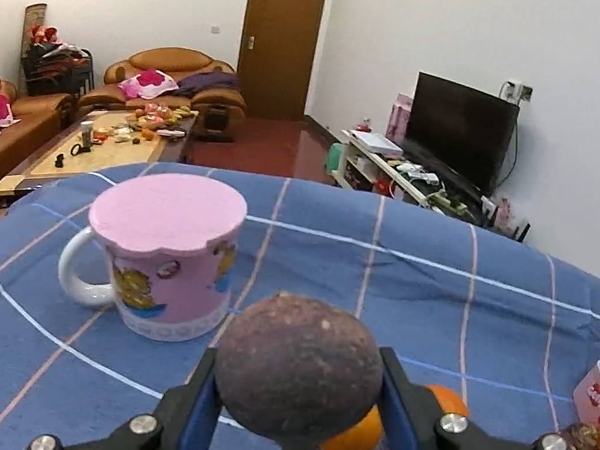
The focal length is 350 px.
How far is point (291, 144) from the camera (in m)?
3.360
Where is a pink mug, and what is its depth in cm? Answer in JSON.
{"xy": [170, 264], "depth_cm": 18.5}
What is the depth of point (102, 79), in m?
3.129
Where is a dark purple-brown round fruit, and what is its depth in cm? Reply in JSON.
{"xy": [299, 369], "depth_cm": 8.8}
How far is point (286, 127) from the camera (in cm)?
387.7
